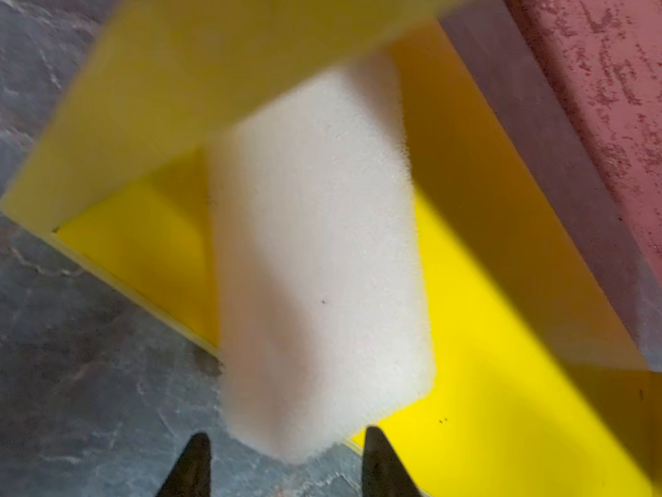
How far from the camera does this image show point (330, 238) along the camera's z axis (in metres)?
0.120

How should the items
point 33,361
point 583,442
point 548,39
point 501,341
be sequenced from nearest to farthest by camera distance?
point 33,361 < point 501,341 < point 583,442 < point 548,39

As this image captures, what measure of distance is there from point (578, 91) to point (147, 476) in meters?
0.458

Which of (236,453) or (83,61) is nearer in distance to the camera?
(83,61)

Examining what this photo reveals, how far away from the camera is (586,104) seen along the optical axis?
0.426m

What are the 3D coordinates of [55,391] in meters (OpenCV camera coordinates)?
(-0.071, 0.034, 0.105)

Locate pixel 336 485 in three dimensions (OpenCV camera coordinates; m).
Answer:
(0.001, 0.084, 0.171)

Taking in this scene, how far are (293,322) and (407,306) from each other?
40 millimetres

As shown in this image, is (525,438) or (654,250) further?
(654,250)

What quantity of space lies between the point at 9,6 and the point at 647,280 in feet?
2.044

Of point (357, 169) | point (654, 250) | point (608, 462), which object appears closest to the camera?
point (357, 169)

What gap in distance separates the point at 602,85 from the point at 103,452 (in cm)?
46.5

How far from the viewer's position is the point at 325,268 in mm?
119

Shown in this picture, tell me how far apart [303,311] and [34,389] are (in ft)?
0.230

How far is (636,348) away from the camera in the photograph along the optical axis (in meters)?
0.425

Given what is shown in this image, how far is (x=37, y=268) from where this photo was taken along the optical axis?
103 millimetres

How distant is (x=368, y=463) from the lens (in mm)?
90

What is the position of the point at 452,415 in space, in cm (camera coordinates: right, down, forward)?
(5.5, 7.1, 20.9)

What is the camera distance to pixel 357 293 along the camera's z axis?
0.124m

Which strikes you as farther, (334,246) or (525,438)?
(525,438)

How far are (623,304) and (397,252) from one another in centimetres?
41.2

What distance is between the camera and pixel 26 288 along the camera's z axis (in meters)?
0.101

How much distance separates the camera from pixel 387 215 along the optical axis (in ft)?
0.439
